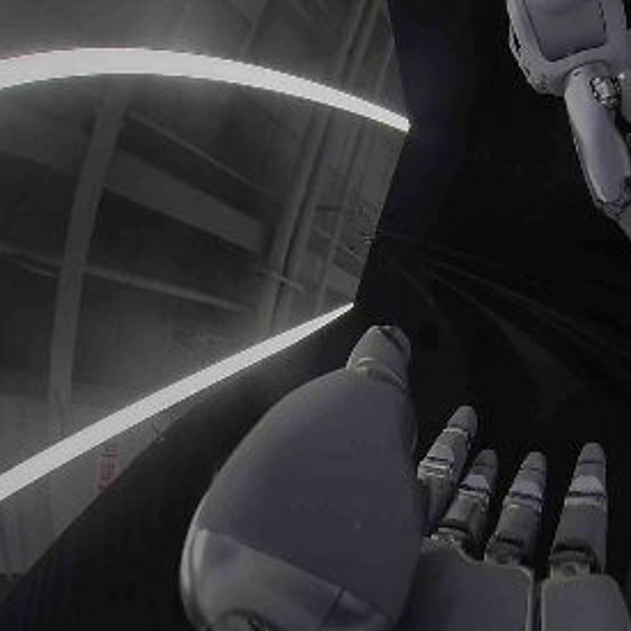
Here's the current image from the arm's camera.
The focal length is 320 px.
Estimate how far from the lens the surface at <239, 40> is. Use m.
Approx. 2.102 metres
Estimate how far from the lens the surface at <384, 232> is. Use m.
Approx. 1.585 metres
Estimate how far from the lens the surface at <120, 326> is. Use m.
Approx. 2.098 metres
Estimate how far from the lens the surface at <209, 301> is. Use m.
Approx. 2.481 metres
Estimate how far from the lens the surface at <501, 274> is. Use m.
Approx. 1.078 metres
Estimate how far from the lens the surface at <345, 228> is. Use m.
Approx. 3.440 metres
